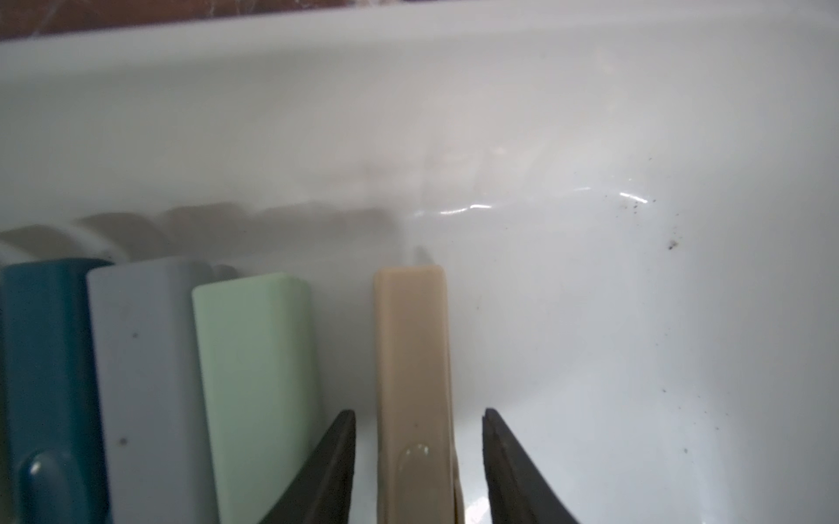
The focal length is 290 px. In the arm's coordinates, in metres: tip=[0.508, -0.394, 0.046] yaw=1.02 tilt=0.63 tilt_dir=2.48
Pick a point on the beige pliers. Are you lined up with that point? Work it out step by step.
Beige pliers: pixel (414, 353)
Spot straight below the gripper: (418, 425)
Offset right in the image ≈ -0.003 m
Offset up in the image ≈ 0.024 m
Image right, in the arm's axes = (cos(yaw), sin(yaw)) = (cos(1.02), sin(1.02)) = (0.523, 0.852)
Image up, in the arm's axes = (-sin(yaw), cos(yaw)) = (-0.852, 0.523)
Move = offset right · image right + offset up · image up = -0.003 · (0.523, 0.852) + 0.024 · (-0.852, 0.523) = (-0.022, 0.010) m
New position = tip + move = (0.508, -0.394) + (-0.022, 0.010) = (0.486, -0.384) m
Distance to move = √((-0.022)² + 0.010²) = 0.024 m
Lined up (within 0.02 m)? 0.024 ≥ 0.02, so no
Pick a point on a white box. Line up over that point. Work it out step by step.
White box: pixel (545, 136)
Spot straight below the gripper: (418, 425)
Offset right in the image ≈ 0.049 m
Offset up in the image ≈ 0.097 m
Image right, in the arm's axes = (cos(yaw), sin(yaw)) = (cos(1.02), sin(1.02)) = (0.523, 0.852)
Image up, in the arm's axes = (-sin(yaw), cos(yaw)) = (-0.852, 0.523)
Move = offset right · image right + offset up · image up = 0.049 · (0.523, 0.852) + 0.097 · (-0.852, 0.523) = (-0.057, 0.092) m
New position = tip + move = (0.508, -0.394) + (-0.057, 0.092) = (0.451, -0.302) m
Distance to move = √((-0.057)² + 0.092²) = 0.108 m
Lined up to begin with (within 0.02 m)? 0.108 ≥ 0.02, so no
